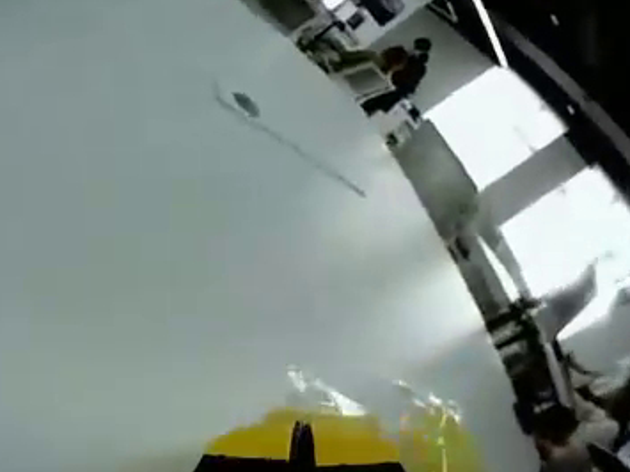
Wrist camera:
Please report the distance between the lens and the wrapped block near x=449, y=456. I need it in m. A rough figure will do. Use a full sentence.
In this image, the depth of the wrapped block near x=449, y=456 is roughly 0.23 m.
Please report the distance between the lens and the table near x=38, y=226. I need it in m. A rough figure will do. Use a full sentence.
In this image, the depth of the table near x=38, y=226 is roughly 0.14 m.
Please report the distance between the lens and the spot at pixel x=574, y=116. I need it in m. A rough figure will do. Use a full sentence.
In this image, the depth of the spot at pixel x=574, y=116 is roughly 3.81 m.
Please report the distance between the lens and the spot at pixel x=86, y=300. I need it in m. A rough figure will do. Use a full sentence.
In this image, the depth of the spot at pixel x=86, y=300 is roughly 0.14 m.
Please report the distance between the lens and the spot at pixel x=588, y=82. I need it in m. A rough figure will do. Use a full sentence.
In this image, the depth of the spot at pixel x=588, y=82 is roughly 3.08 m.
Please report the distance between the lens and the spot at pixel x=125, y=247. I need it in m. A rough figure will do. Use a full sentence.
In this image, the depth of the spot at pixel x=125, y=247 is roughly 0.17 m.
